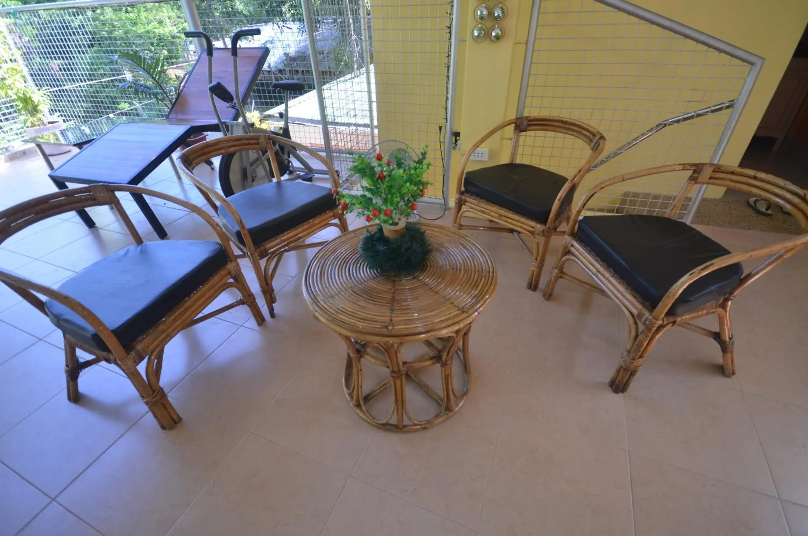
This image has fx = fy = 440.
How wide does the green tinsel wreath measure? Roughly 18.5 centimetres.
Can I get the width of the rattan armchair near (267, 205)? Roughly 52.2 centimetres.
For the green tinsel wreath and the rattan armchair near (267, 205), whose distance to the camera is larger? The rattan armchair.
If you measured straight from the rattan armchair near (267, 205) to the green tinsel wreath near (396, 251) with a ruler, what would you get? Roughly 65.8 centimetres.
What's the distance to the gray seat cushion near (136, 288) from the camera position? Roughly 119.0 centimetres.
